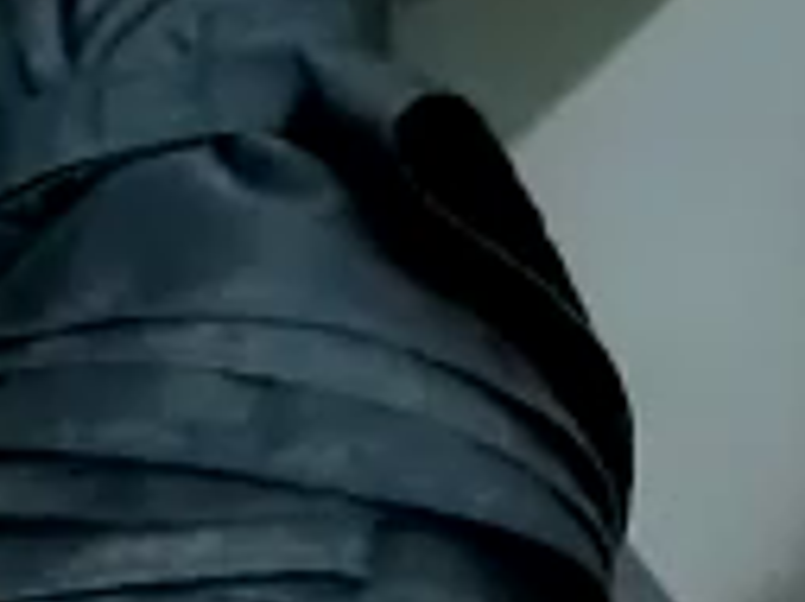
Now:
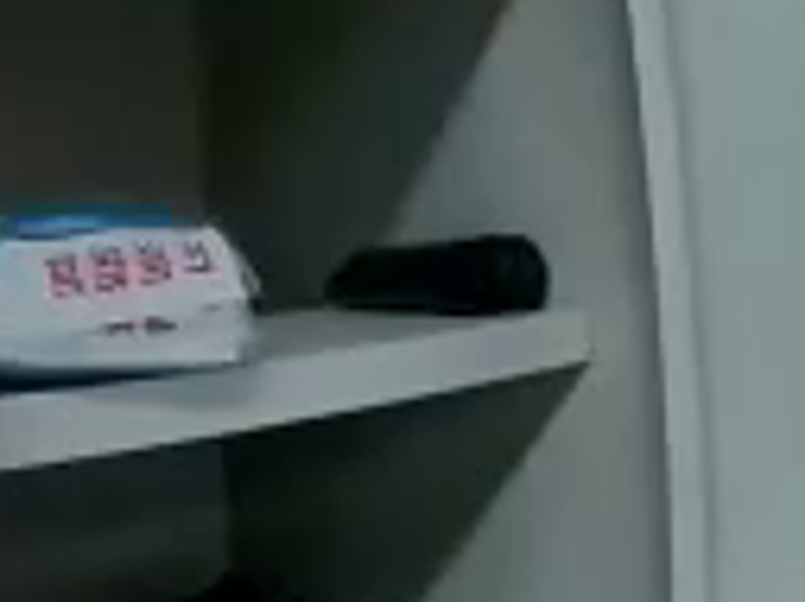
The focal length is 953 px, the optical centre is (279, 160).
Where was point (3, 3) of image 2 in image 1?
out of view
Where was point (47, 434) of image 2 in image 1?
out of view
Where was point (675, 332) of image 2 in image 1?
out of view
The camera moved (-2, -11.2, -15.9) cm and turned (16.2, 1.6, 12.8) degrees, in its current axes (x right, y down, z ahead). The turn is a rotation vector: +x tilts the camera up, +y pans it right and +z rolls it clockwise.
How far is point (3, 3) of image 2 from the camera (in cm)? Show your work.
Match in image 1: out of view, so can't triangulate
Depth: about 60.5 cm
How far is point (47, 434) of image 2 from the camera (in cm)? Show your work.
Match in image 1: out of view, so can't triangulate
Depth: about 25.2 cm
